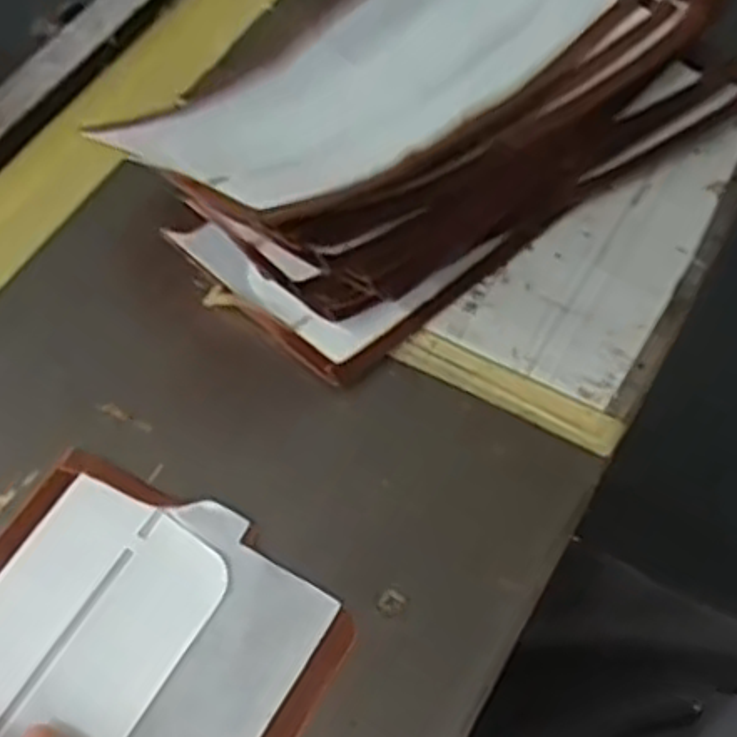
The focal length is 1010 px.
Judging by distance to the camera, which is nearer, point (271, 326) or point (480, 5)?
point (271, 326)

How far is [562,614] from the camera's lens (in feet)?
1.768

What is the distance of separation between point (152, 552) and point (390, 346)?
0.413 ft

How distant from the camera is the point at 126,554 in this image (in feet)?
1.133

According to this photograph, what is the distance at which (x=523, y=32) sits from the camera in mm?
473

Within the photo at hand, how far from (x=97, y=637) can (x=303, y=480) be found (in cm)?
9.1

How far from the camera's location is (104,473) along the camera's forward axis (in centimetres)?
36.3

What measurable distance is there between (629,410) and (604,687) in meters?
0.170

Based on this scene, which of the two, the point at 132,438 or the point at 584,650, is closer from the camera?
the point at 132,438

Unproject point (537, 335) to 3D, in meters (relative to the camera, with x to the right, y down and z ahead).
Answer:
(0.067, -0.012, 0.411)

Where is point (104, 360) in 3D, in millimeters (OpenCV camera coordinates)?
(-103, -3, 395)

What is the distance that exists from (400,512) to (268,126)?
15.9 cm

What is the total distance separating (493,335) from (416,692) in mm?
151

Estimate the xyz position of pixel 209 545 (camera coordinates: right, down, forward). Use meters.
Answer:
(-0.056, 0.062, 0.348)

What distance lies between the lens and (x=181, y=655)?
1.072 feet

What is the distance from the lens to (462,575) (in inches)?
13.91

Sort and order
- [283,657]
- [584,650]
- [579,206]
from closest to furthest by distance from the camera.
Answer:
[283,657] → [579,206] → [584,650]

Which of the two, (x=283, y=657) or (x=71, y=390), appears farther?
(x=71, y=390)

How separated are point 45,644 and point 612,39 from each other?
0.334m

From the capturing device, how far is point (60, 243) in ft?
1.381

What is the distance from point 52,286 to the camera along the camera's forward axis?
0.413 meters

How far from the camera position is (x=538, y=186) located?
0.435 metres

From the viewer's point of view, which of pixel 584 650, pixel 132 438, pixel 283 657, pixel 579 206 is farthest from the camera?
pixel 584 650
